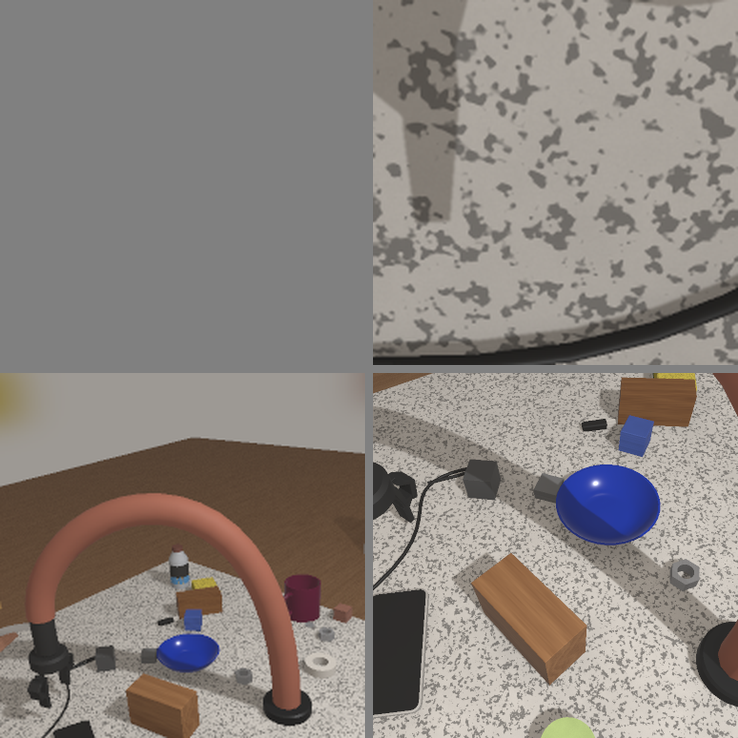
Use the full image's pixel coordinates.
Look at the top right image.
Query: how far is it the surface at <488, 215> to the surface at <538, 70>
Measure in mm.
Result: 35 mm
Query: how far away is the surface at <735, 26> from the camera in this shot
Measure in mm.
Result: 127 mm
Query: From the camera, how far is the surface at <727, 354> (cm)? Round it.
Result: 16 cm
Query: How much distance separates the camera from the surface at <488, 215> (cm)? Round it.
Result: 15 cm
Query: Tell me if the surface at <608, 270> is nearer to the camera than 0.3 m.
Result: Yes
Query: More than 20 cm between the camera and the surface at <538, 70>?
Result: No
